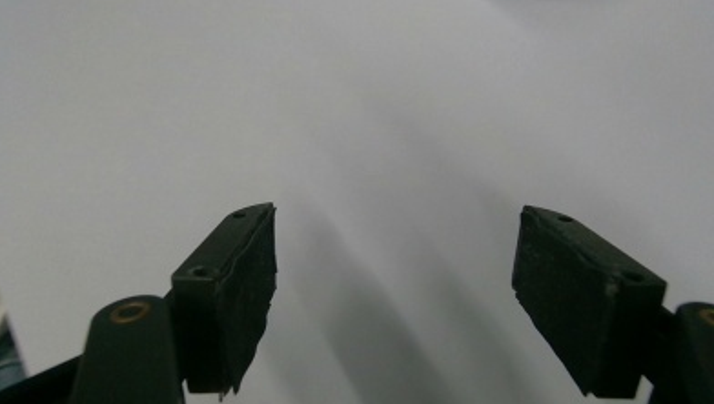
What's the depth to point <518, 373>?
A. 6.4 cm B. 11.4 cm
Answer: B
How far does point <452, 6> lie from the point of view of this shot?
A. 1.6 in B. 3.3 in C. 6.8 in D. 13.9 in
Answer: C
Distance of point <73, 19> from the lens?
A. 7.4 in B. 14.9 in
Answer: A
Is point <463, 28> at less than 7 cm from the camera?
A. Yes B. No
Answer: B
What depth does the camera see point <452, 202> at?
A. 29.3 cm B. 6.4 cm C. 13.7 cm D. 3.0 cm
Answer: C
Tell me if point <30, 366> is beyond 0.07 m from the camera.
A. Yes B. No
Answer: A
